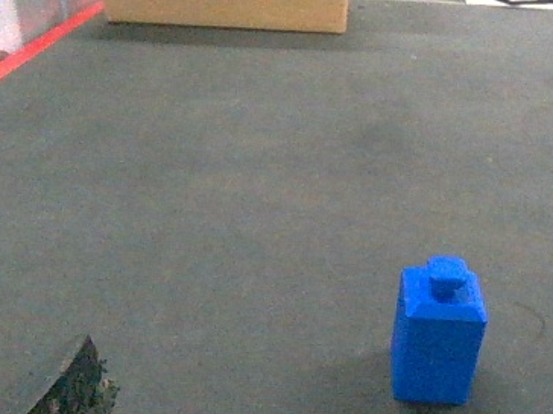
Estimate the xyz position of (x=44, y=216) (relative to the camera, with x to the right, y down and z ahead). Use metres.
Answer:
(-0.210, 0.009, 0.574)

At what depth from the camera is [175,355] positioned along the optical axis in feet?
1.355

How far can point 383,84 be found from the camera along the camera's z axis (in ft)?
3.016

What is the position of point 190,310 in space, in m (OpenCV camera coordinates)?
(-0.062, 0.077, 0.455)

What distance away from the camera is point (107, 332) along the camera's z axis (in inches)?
17.07

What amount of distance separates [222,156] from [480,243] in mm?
299

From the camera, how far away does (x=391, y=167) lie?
0.667m

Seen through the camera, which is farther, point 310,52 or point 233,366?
point 310,52

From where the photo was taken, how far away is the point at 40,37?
116.0 centimetres

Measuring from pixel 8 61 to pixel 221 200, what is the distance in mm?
582

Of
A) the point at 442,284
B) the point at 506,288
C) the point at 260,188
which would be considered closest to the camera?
the point at 442,284

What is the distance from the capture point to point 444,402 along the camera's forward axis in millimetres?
370

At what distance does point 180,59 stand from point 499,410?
0.797 meters

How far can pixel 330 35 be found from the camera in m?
1.159

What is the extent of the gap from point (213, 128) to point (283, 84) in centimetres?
19.4

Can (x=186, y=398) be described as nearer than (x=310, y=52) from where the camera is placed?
Yes

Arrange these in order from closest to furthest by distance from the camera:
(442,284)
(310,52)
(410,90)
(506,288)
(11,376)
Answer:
(442,284) < (11,376) < (506,288) < (410,90) < (310,52)

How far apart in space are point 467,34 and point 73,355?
1.231 meters

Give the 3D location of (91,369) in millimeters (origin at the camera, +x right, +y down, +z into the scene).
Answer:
(-29, 26, 97)

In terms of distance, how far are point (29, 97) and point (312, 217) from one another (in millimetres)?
486

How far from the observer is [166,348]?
16.50 inches

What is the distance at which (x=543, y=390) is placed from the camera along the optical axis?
37.9 cm
